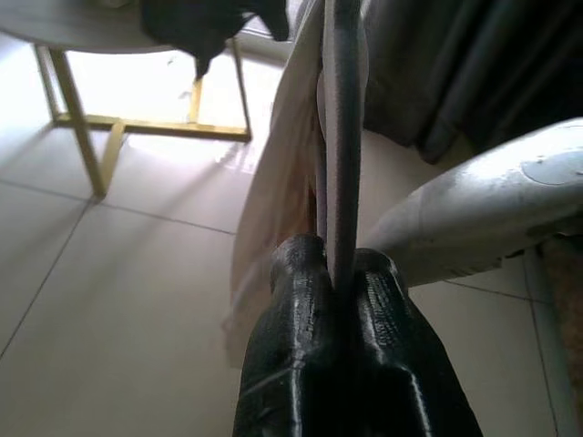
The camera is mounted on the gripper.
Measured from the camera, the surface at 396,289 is 7.1 cm away.
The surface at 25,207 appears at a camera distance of 85.7 cm.
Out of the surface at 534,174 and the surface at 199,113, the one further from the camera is the surface at 199,113.
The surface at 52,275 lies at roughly 81.5 cm from the camera.
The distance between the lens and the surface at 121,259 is 84.9 cm.
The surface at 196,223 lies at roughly 91.4 cm from the camera.
